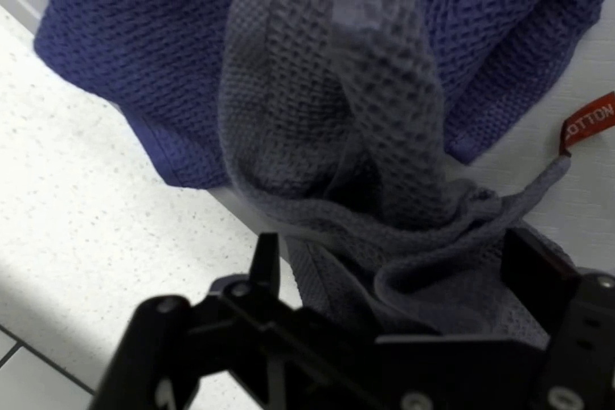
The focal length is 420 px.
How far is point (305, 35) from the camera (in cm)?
13.4
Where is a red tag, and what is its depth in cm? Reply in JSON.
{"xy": [594, 121], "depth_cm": 18.5}
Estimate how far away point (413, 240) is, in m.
0.158
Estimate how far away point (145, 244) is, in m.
0.295
